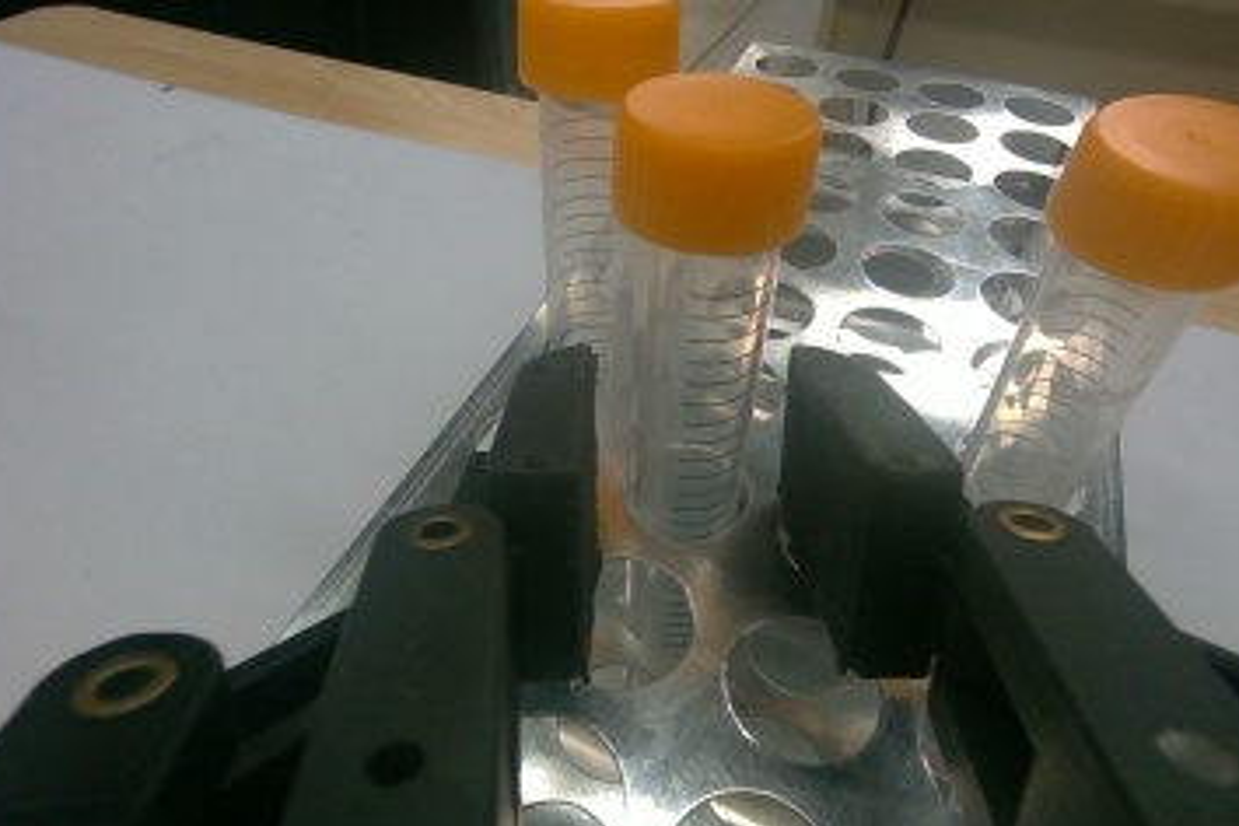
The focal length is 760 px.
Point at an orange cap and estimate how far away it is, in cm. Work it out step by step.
Pixel: (715, 131)
Edge pixels: (618, 155), (813, 172)
Apparent size = sqrt((813 - 618)**2 + (172 - 155)**2) = 196 px
Actual size ~ 1.9 cm
Depth = focal length * actual size / apparent size = 760 * 1.9 / 196 = 7.4 cm
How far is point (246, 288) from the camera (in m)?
0.258
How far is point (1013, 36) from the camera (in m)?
1.201
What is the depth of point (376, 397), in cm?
22.5
